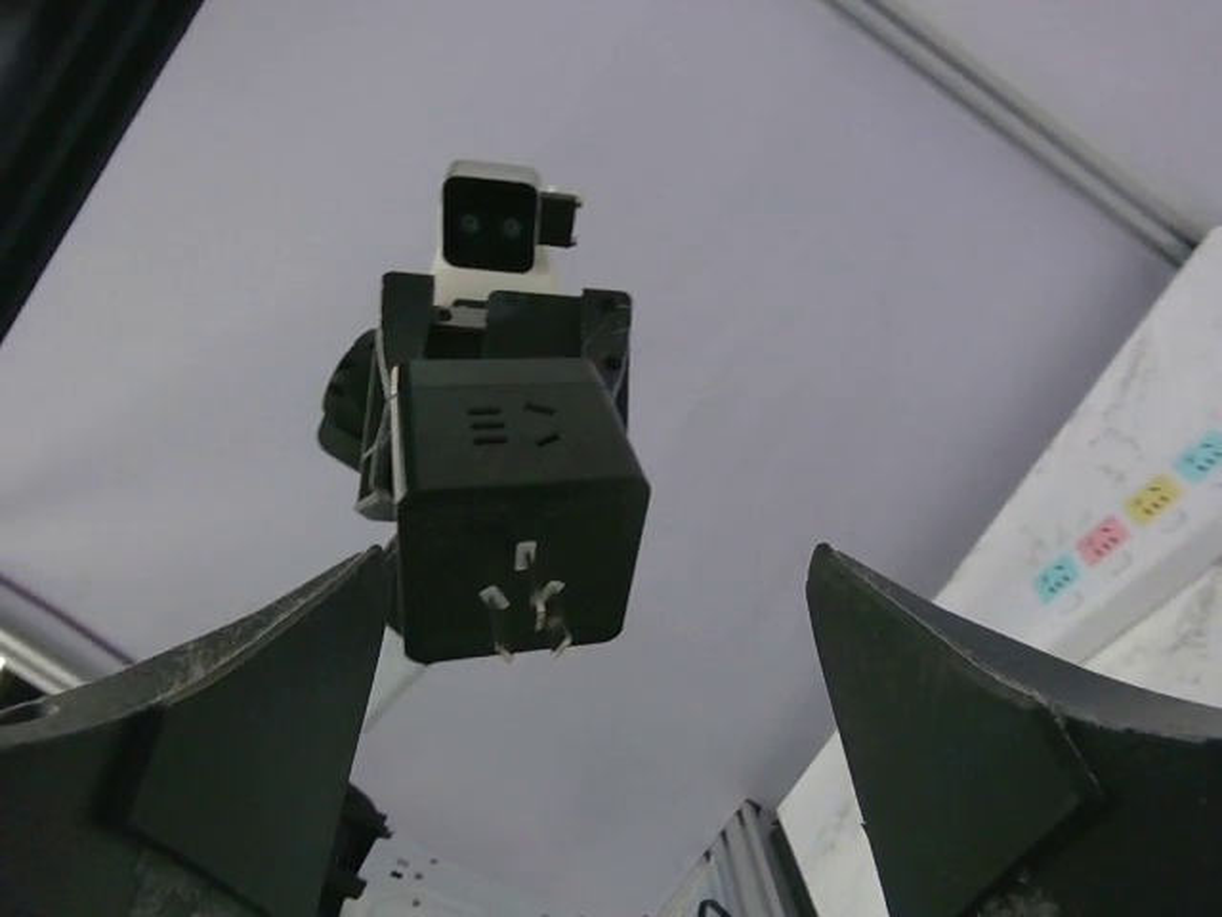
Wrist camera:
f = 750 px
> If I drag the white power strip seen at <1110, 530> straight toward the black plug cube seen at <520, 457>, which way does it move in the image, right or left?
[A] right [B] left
B
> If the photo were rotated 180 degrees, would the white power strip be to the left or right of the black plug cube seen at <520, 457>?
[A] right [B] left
B
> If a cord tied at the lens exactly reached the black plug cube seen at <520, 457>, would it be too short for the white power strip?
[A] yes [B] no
A
